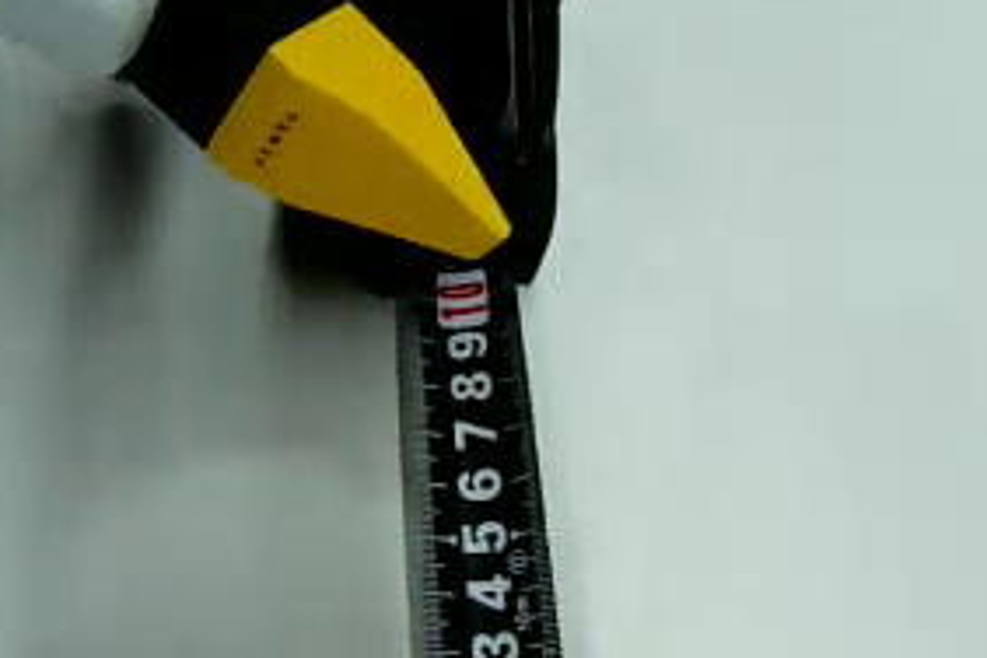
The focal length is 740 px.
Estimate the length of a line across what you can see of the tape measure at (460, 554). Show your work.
Physical size ≈ 2.2 cm
Opposite edges: (412, 560), (548, 545)
Size in pixels = sqrt((548 - 412)^2 + (560 - 545)^2) = 137 px
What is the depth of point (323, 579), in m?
0.135
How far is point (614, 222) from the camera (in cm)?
16.2
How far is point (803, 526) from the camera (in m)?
0.137
